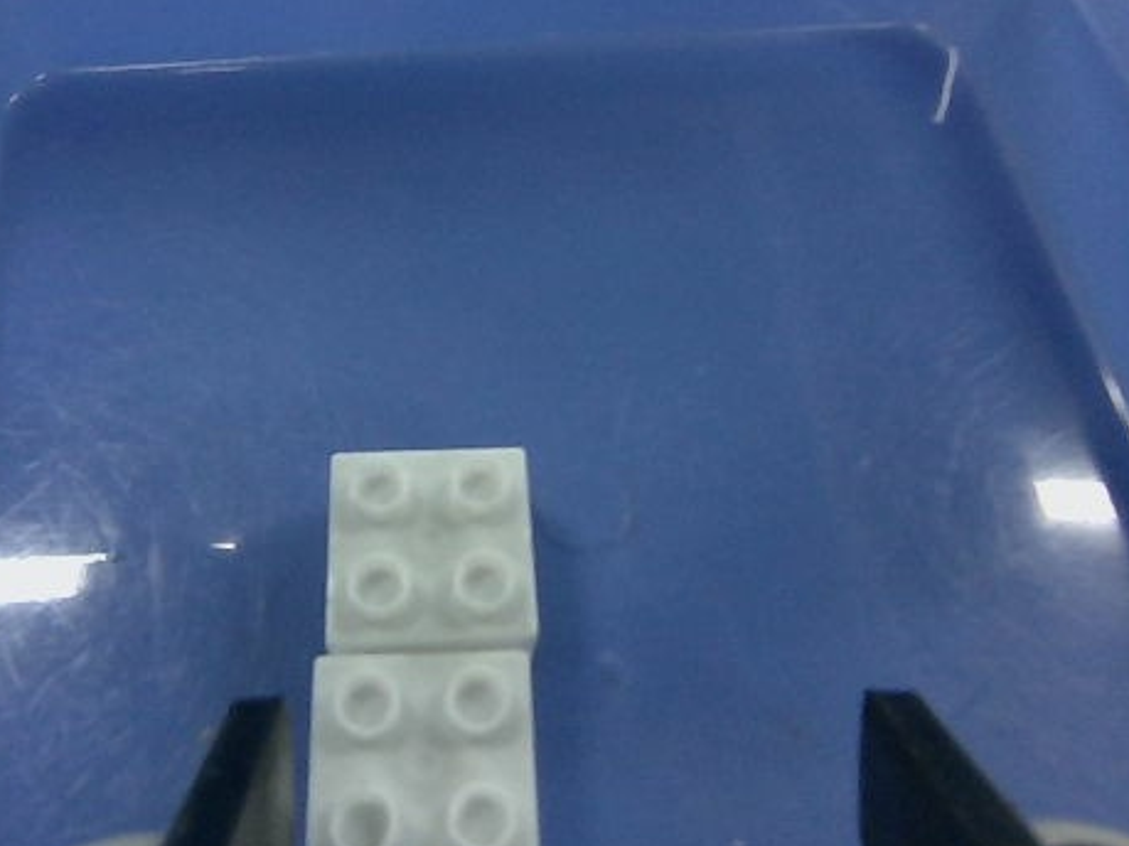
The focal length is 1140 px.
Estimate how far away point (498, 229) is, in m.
0.24
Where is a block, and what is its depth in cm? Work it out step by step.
Position in the image: (424, 751)
Endpoints: (311, 780), (535, 775)
Size in the image = sqrt((535 - 311)^2 + (780 - 775)^2) = 224 px
Physical size: about 3.2 cm
Distance = focal length * physical size / size in the image = 1140 * 3.2 / 224 = 16.3 cm
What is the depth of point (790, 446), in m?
0.21
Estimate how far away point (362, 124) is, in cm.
25.2
